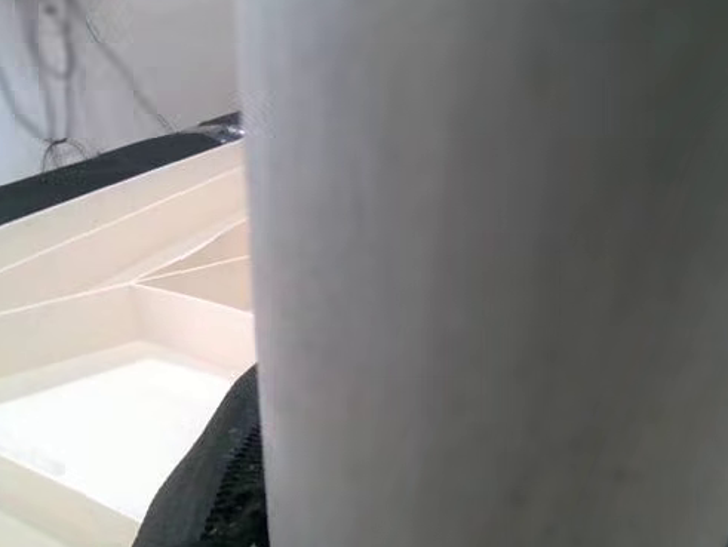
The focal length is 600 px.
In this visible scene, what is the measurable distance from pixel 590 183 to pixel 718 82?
0.010 metres

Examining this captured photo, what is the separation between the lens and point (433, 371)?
5.0 centimetres

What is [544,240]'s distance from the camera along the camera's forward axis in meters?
0.045

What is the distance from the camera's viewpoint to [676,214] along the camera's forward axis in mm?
43

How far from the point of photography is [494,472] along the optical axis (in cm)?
5.2

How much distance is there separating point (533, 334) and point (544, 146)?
0.048 ft

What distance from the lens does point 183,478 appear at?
0.065m

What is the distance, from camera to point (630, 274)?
4.5 cm

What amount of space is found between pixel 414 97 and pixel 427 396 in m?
0.024

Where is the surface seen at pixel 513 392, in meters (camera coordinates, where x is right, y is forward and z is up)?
(0.012, 0.049, -0.010)

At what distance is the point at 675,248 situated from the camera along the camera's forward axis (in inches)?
1.73

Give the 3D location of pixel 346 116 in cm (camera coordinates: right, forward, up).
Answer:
(-0.1, 4.7, 1.2)

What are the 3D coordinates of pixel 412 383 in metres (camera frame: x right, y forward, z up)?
(0.004, 0.051, -0.010)

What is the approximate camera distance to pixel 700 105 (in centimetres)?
4.1

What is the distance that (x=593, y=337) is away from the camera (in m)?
0.047

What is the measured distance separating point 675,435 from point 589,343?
14 mm
